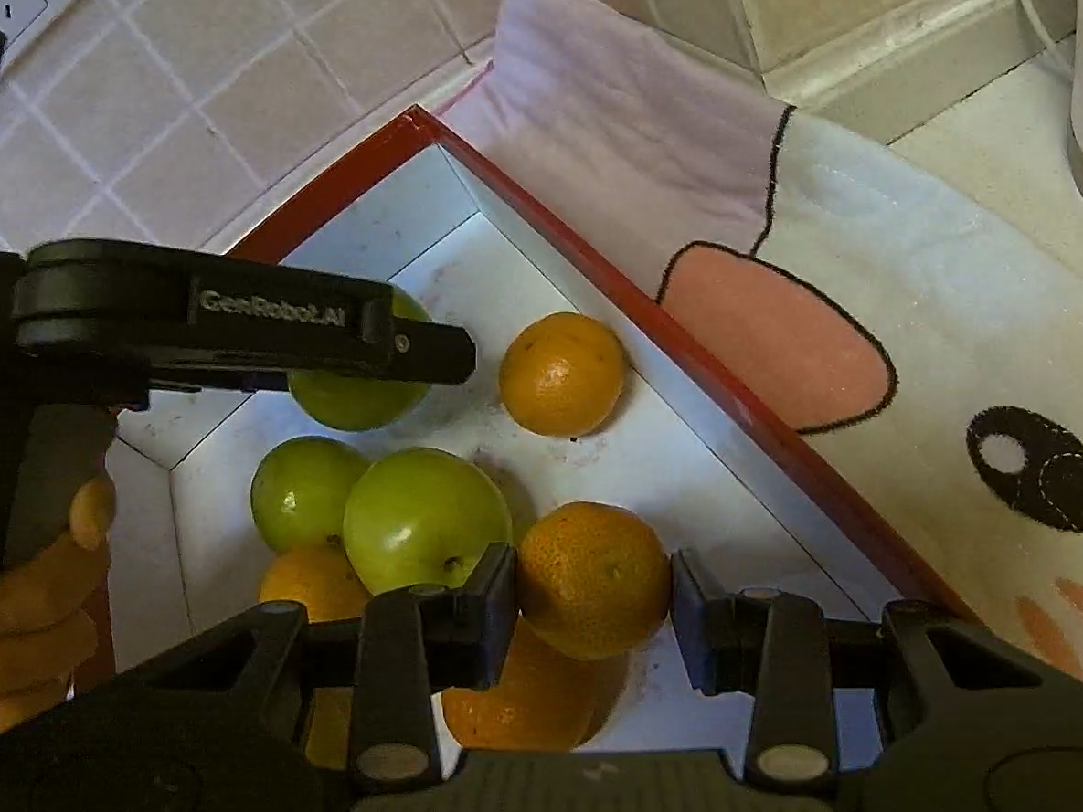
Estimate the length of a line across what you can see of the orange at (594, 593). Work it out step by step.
Physical span ~ 3.2 cm
Endpoints: (592, 502), (597, 661)
Apparent span = sqrt((597 - 592)**2 + (661 - 502)**2) = 159 px
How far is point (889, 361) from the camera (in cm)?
20.1
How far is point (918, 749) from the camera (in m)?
0.055
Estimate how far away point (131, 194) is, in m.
0.329
